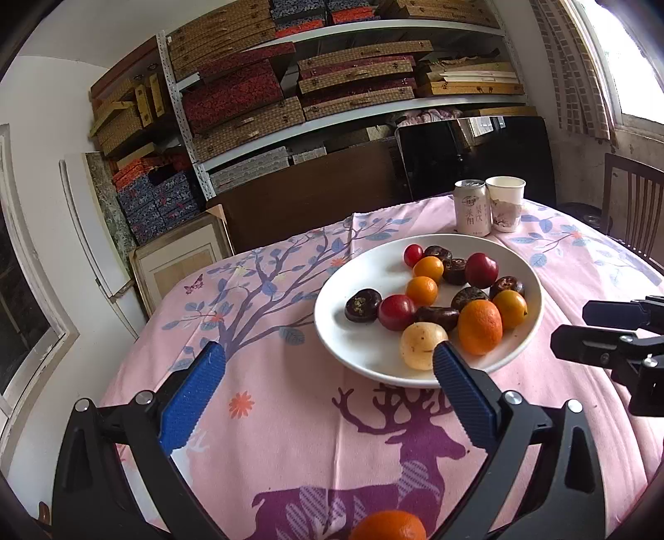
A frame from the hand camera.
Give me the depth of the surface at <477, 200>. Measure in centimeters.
35 cm
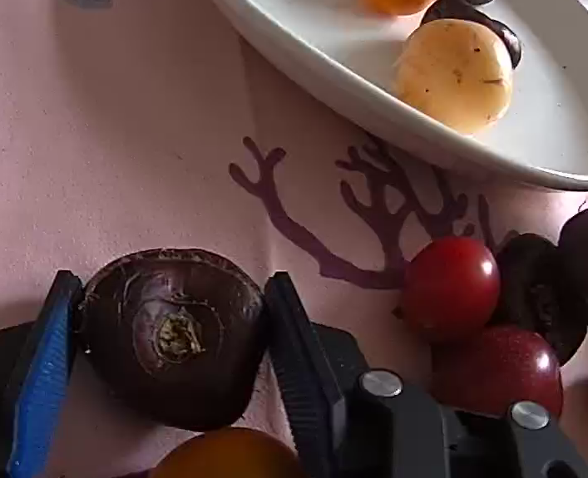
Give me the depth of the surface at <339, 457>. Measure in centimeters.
7 cm
